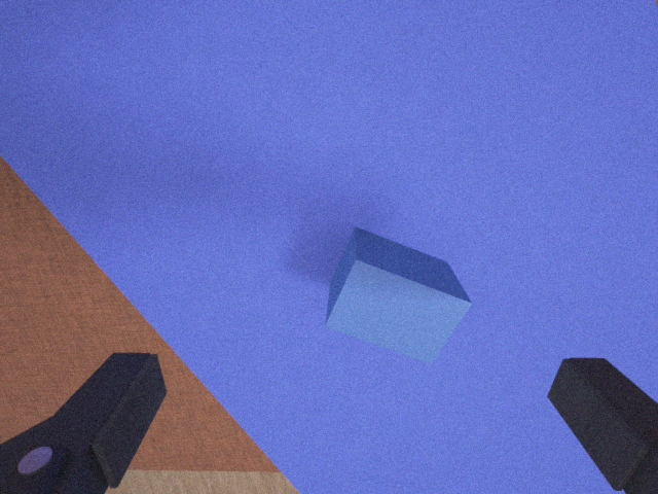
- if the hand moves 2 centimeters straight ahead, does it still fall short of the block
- Yes.
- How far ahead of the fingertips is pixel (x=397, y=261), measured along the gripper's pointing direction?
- Still 5.5 centimeters.
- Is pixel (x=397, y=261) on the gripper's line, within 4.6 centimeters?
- Yes.
